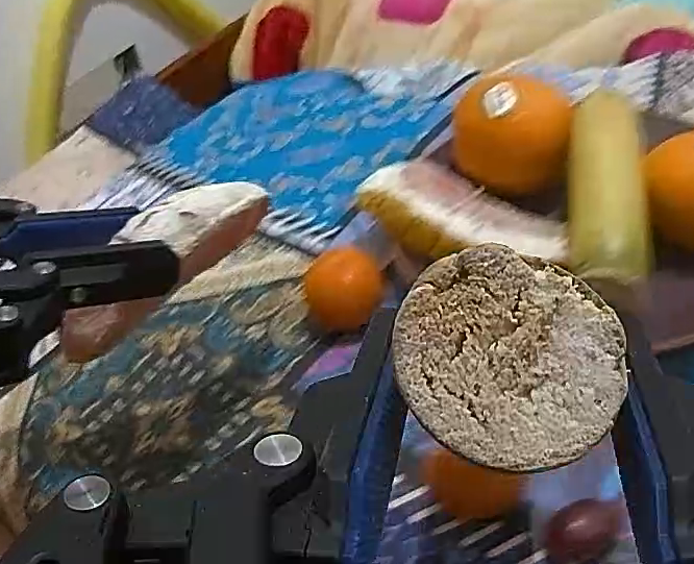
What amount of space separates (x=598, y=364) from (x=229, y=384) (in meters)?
0.213

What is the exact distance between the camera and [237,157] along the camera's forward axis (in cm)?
42.8

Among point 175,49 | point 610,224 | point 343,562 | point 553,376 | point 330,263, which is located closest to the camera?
point 343,562

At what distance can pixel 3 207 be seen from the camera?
0.205 m

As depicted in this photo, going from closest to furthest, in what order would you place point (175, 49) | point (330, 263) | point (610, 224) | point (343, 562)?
point (343, 562) < point (610, 224) < point (330, 263) < point (175, 49)

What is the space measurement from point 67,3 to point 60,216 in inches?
46.56

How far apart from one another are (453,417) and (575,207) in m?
0.182

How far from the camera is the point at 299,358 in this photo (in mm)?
286

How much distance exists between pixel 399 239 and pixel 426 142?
0.119 meters

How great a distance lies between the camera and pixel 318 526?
7.6cm

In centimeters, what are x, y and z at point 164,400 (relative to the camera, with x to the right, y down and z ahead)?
(-8.4, 5.5, 28.2)

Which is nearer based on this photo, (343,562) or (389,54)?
(343,562)

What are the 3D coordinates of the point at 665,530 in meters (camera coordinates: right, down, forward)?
(0.036, 0.032, 0.067)

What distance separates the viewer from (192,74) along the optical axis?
2.612 ft

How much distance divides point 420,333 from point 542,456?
0.027 m

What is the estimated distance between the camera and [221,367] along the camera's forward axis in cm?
29.0

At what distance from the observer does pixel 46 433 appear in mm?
276

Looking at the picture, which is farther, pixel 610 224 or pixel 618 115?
pixel 618 115

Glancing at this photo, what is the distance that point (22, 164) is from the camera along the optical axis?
1.246m

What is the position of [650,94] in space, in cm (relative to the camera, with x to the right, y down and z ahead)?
(22.4, -13.7, 42.6)

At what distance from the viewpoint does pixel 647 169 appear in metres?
0.263

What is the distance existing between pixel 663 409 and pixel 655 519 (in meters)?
0.021

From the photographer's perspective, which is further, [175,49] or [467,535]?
[175,49]
